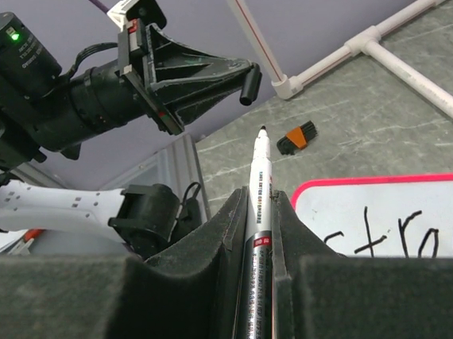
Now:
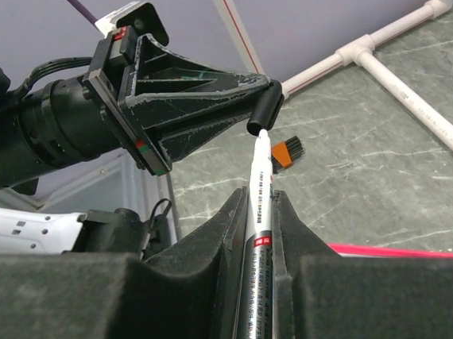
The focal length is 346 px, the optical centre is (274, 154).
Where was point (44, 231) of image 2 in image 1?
[95, 203]
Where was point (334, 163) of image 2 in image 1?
[345, 141]
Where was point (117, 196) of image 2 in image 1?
[154, 186]
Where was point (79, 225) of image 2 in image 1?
[122, 197]
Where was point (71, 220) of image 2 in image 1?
[116, 194]
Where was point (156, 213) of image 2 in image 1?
[188, 197]
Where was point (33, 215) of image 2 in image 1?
[87, 193]
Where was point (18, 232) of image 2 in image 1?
[76, 205]
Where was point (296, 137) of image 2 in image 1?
[310, 122]
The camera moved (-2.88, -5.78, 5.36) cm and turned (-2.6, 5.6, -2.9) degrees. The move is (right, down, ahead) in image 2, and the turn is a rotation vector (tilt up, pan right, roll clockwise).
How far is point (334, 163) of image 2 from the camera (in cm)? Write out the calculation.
Match in image 1: (345, 141)
Lens distortion: small
Corrected for the turn = (345, 141) rotated by (2.6, -5.6, 2.9) degrees = (311, 128)
Shift in y = 128 − 163 = -35 px
Pixels from centre = 128 − 154 = -26 px
Depth = (focal length × move down − pixels from centre × move ahead) ÷ shift = (346 × (-5.78) − (-26) × 5.36) ÷ (-35) = (-1999.88 − (-139.36)) ÷ (-35) = -1860.52 ÷ (-35) = 53.2 cm
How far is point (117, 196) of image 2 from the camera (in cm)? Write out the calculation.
Match in image 1: (154, 186)
Lens distortion: small
Corrected for the turn = (154, 186) rotated by (2.6, -5.6, 2.9) degrees = (114, 164)
Shift in y = 164 − 196 = -32 px
Pixels from centre = 164 − 154 = 10 px
Depth = (focal length × move down − pixels from centre × move ahead) ÷ shift = (346 × (-5.78) − 10 × 5.36) ÷ (-32) = (-1999.88 − 53.6) ÷ (-32) = -2053.48 ÷ (-32) = 64.2 cm
